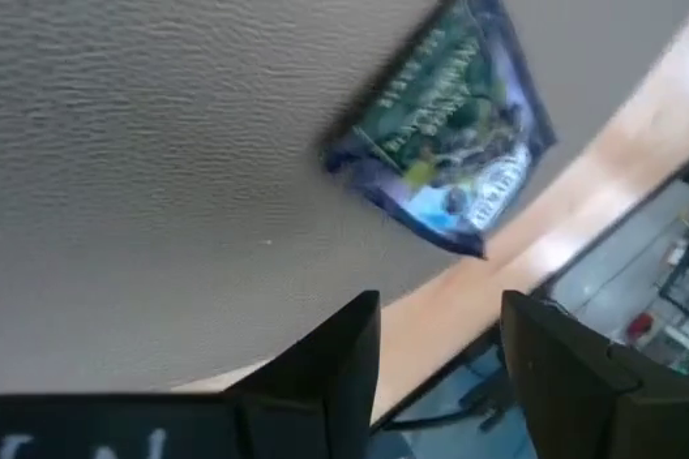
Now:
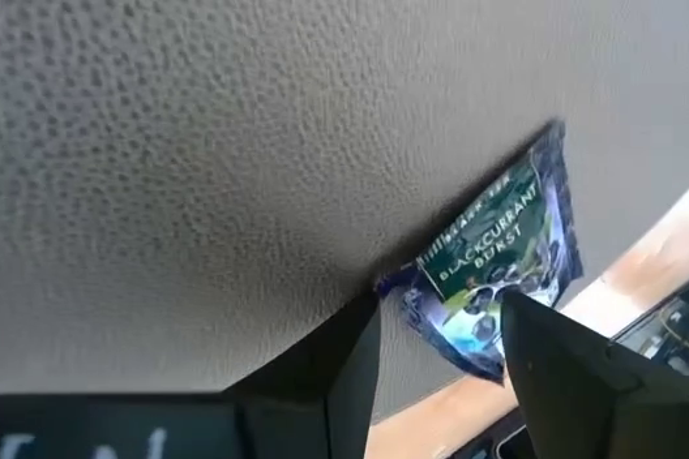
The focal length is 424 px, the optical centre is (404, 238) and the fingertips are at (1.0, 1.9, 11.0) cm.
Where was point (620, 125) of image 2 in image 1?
out of view
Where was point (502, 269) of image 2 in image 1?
[459, 136]
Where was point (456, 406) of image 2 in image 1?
[453, 298]
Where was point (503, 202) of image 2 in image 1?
[442, 60]
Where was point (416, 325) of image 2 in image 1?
[379, 202]
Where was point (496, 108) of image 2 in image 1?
out of view
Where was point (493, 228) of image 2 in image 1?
[438, 90]
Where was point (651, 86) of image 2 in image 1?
out of view
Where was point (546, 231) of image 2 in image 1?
[501, 91]
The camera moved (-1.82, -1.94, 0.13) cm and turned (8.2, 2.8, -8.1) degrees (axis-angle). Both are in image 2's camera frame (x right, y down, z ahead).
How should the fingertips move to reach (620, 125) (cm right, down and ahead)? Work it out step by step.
In image 1: out of view, so can't triangulate
Depth ≈ 13.3 cm
Right of the camera = (x - centre x) · depth / focal length = (620 - 404) · 13.3 / 424 = 6.8 cm
Down from the camera = (y - centre y) · depth / focal length = (125 - 238) · 13.3 / 424 = -3.5 cm
From the fingertips = (right, down, depth) - fingertips = (6.8, -3.5, 13.3) - (1.0, 1.9, 11.0) = (5.8, -5.4, 2.3) cm
Is that point where the fingertips would close? no
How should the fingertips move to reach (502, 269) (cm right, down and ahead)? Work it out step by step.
In image 1: (459, 136)
Lens distortion: small
With the camera's turn undone = (459, 136) rotated by (-8.2, -2.8, 8.1) degrees = (446, 206)
Parallax in y = 206 - 269 = -63 px
Pixels from centre = 206 - 238 = -32 px
Depth = (focal length · move down - pixels from centre · move ahead) / parallax = (424 · (-1.94) - (-32) · 0.13) / (-63) = (-822.56 - (-4.16)) / (-63) = -818.4 / (-63) = 13.0 cm
Right of the camera = (x - centre x) · depth / focal length = (502 - 404) · 13.0 / 424 = 3.0 cm
Down from the camera = (y - centre y) · depth / focal length = (269 - 238) · 13.0 / 424 = 1.0 cm
From the fingertips = (right, down, depth) - fingertips = (3.0, 1.0, 13.0) - (1.0, 1.9, 11.0) = (2.0, -0.9, 2.0) cm
Is that point where the fingertips would close? no
